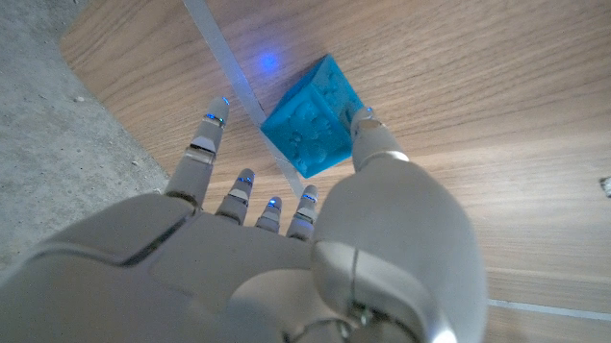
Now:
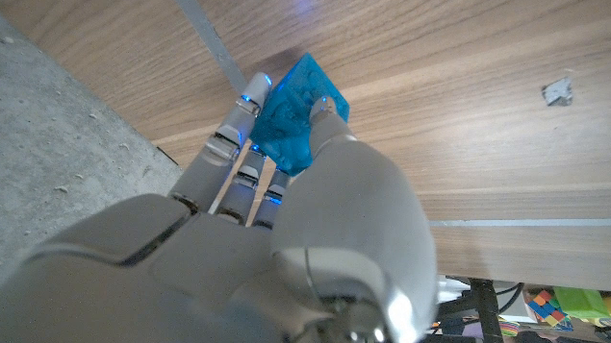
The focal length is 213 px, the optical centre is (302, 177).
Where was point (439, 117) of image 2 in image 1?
[480, 196]
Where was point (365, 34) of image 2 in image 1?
[404, 117]
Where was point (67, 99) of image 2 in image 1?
[116, 148]
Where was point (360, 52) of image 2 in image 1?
[398, 131]
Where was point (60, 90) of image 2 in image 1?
[112, 140]
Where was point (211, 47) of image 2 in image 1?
[253, 116]
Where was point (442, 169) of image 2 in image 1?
[481, 245]
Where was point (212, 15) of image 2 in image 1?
[259, 92]
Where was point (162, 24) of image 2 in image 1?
[212, 95]
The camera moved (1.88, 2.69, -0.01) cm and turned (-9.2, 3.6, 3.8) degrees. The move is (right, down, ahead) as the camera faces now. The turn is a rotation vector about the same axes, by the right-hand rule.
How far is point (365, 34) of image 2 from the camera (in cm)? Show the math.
Match in image 1: (404, 117)
Lens distortion: small, but non-square pixels can throw off triangulation
Depth ≈ 16.8 cm
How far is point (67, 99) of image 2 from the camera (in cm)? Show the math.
Match in image 1: (116, 148)
Lens distortion: small, but non-square pixels can throw off triangulation
Depth ≈ 27.2 cm
